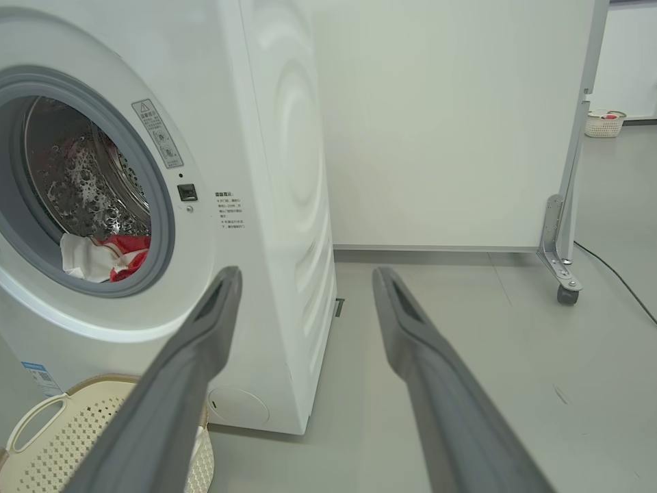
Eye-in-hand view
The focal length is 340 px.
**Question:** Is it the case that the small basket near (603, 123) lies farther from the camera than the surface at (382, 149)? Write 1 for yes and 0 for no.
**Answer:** 1

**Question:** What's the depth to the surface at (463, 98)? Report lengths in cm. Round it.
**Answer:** 87 centimetres

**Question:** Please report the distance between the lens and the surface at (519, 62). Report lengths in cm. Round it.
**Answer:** 82 centimetres

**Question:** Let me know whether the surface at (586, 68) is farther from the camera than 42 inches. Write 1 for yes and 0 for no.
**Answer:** 0

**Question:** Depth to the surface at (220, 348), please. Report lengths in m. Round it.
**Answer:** 0.09 metres

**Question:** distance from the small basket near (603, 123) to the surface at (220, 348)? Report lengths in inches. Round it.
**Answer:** 131 inches

